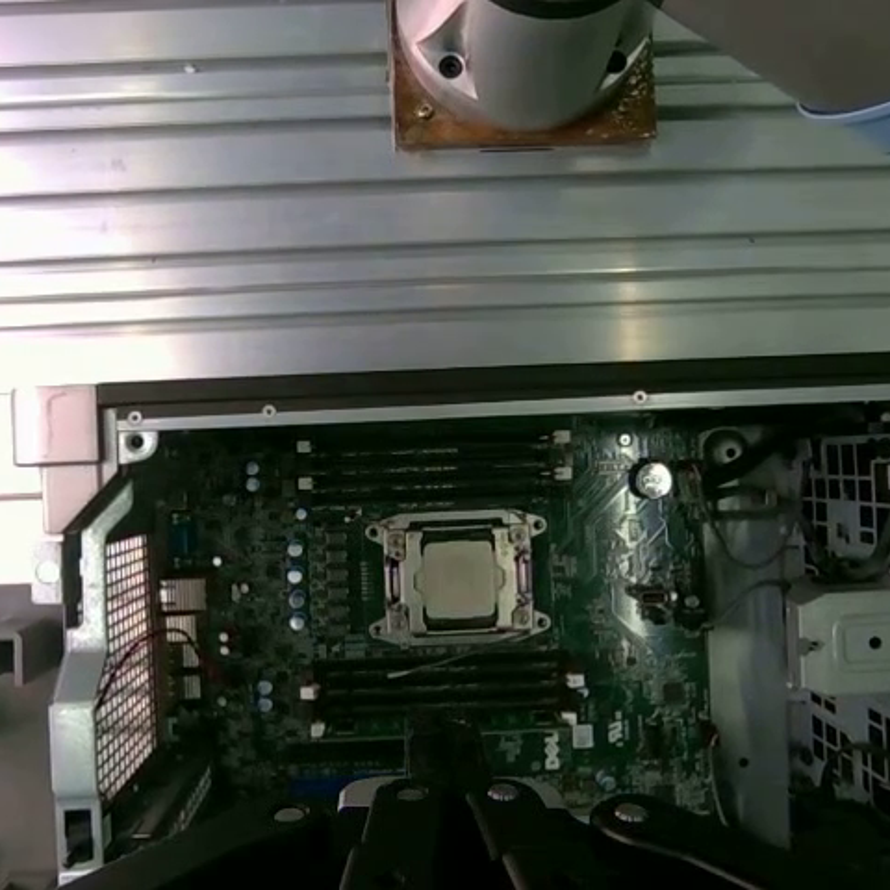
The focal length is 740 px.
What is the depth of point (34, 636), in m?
0.401
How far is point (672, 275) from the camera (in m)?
0.446
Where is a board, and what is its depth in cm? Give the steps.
Position in the image: (586, 705)
Edges: (187, 631), (703, 611)
Apparent size = √((703 - 187)² + (631 - 611)²) = 516 px
Actual size ≈ 29.0 cm
Depth = focal length · actual size / apparent size = 740 · 29.0 / 516 = 41.6 cm
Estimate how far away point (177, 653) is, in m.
0.398
